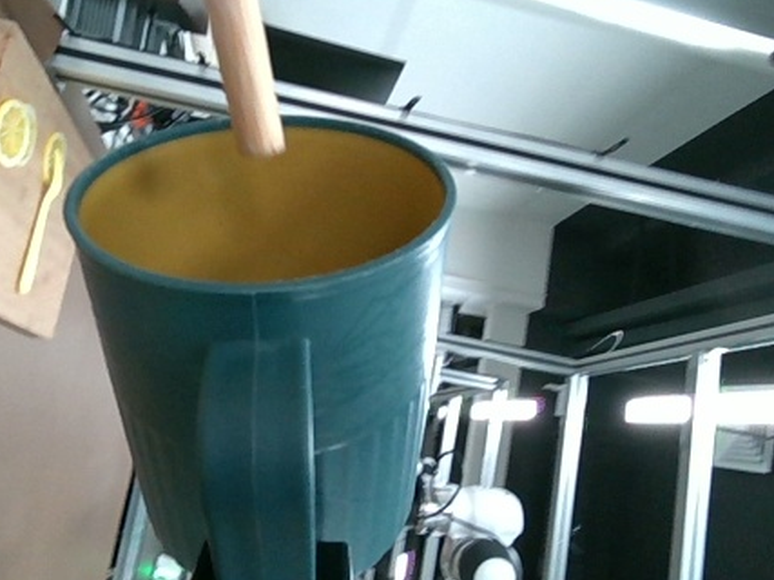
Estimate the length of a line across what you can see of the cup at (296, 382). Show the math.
Physical span ~ 6.6 cm
Edges: (126, 430), (433, 345)
Apparent span = sqrt((433 - 126)**2 + (430 - 345)**2) = 319 px
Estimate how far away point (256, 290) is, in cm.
11.1
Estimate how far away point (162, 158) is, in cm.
16.9
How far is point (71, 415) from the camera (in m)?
1.126
